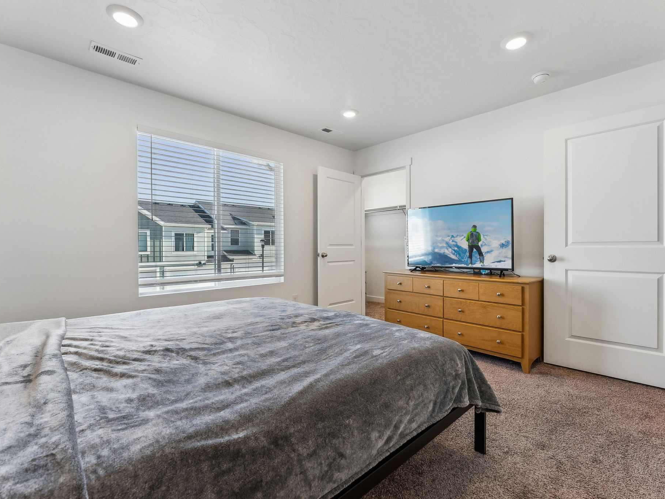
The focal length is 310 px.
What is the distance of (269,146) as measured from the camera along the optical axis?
3.82 metres

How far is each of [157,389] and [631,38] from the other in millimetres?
3433

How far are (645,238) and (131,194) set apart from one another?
13.8ft

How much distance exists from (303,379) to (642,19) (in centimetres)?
297

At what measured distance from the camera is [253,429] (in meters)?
0.79

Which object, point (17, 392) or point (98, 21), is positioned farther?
point (98, 21)

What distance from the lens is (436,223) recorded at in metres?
3.44

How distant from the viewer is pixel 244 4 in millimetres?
1913

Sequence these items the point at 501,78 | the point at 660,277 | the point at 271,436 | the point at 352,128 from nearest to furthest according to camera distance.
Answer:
the point at 271,436 → the point at 660,277 → the point at 501,78 → the point at 352,128

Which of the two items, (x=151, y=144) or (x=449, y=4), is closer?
(x=449, y=4)

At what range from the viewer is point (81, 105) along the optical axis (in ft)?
8.60

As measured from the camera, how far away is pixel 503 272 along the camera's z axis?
3062 millimetres

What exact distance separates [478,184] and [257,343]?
3050 mm

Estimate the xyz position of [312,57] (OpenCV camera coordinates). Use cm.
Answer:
(-15, -147, 240)

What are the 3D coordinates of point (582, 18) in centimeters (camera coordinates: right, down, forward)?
(160, -148, 194)

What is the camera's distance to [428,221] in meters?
3.51

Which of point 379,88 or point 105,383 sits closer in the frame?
point 105,383

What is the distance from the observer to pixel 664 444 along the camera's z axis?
1609 mm

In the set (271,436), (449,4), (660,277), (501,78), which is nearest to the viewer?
(271,436)

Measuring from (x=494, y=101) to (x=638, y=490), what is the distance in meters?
3.11

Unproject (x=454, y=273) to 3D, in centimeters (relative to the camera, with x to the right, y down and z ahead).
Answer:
(133, 26, 333)

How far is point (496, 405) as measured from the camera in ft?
4.78

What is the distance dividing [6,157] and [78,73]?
85 cm
